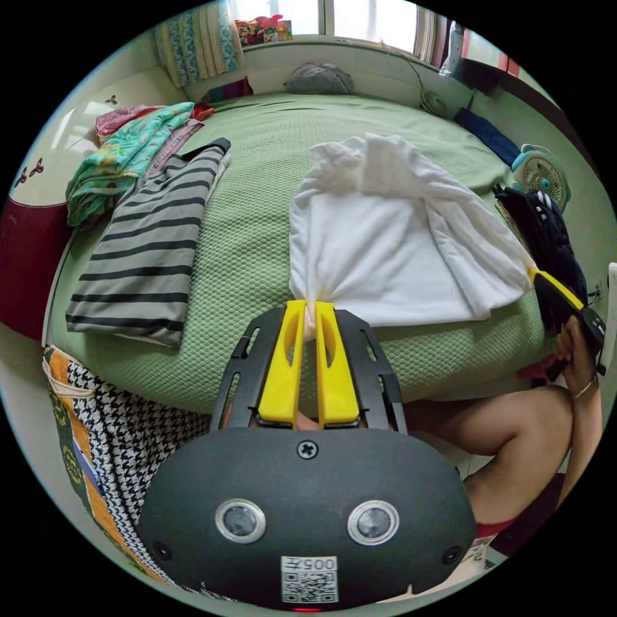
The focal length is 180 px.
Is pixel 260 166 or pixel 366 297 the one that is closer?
pixel 366 297

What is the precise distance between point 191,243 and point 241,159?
252mm

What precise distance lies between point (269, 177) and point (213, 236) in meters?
0.148

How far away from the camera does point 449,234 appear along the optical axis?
0.745ft

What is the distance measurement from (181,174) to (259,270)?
0.260 metres

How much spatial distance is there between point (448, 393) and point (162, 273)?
18.58 inches

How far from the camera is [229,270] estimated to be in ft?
0.742

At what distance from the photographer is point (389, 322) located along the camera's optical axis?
201mm

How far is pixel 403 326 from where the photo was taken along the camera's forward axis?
0.206m

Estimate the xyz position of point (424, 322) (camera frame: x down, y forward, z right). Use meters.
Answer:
(0.012, 0.205, 0.145)

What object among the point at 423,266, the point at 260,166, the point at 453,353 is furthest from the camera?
the point at 260,166

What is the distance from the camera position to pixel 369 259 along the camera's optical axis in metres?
0.207

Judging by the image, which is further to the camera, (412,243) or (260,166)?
(260,166)

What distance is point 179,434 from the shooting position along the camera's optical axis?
0.395 metres

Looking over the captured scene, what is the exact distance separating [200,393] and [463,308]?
392 millimetres

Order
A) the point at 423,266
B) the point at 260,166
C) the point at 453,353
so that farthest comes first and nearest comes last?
the point at 260,166 > the point at 423,266 > the point at 453,353

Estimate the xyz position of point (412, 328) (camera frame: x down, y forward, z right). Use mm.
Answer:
(20, 205, 128)

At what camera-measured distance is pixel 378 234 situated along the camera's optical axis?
8.51 inches

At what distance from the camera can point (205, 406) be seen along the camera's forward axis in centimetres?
21.6

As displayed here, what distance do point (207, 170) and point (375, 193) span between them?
11.40 inches

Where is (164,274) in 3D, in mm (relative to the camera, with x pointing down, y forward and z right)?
(-53, 200, -204)

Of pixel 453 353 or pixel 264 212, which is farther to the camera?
pixel 264 212

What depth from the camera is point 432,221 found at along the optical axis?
233 mm
